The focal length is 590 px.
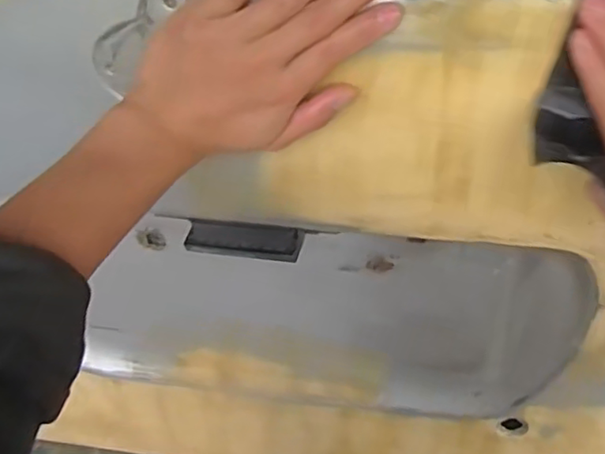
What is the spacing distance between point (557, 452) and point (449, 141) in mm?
483

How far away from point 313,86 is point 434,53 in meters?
0.076

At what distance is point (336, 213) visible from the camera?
0.454 m

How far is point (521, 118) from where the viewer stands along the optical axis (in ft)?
1.132

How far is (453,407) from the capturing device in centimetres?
62.8

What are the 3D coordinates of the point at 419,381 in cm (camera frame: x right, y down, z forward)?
(13.2, 16.7, 63.0)

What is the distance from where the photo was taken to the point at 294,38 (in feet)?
1.102

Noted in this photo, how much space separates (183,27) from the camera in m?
0.352

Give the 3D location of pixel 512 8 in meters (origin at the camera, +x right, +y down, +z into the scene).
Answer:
(0.119, -0.123, 0.307)

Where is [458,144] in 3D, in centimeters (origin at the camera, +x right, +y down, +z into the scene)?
(10.5, -5.5, 37.4)

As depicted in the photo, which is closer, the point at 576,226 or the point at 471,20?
the point at 471,20

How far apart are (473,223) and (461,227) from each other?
1.1cm

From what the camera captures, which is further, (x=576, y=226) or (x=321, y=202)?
(x=321, y=202)

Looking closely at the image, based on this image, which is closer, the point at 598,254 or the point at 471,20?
the point at 471,20

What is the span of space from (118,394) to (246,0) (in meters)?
0.618

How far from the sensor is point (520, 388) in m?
0.581

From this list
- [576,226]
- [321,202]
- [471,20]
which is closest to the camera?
[471,20]

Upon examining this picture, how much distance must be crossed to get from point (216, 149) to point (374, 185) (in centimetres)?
11.1

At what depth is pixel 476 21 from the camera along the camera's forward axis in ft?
1.046

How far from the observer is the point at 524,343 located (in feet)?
1.793

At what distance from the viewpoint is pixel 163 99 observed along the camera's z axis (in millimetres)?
378

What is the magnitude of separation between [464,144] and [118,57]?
8.96 inches

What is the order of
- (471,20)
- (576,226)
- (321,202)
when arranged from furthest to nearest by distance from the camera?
(321,202) → (576,226) → (471,20)
